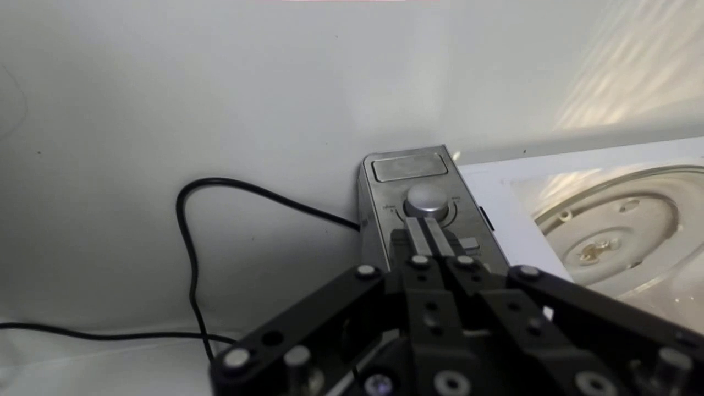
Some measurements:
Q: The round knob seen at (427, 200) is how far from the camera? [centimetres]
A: 27.3 centimetres
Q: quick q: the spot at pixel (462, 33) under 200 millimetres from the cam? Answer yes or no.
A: No
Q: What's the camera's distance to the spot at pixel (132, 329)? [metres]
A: 0.501 metres
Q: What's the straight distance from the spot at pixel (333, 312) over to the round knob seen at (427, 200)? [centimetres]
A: 18.6 centimetres
